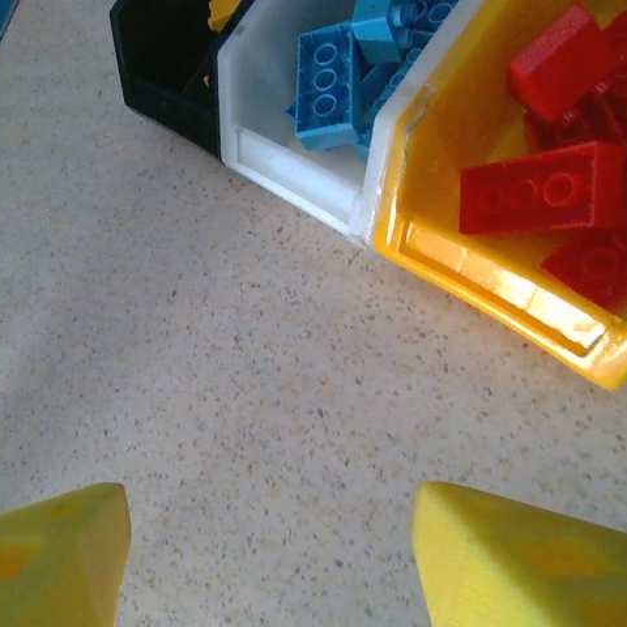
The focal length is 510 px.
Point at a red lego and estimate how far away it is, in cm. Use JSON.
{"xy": [566, 188], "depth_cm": 20.2}
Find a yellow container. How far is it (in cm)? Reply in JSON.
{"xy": [461, 120], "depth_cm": 22.2}
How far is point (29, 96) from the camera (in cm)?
52.1
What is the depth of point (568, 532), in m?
0.070
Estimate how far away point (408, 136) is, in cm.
20.8
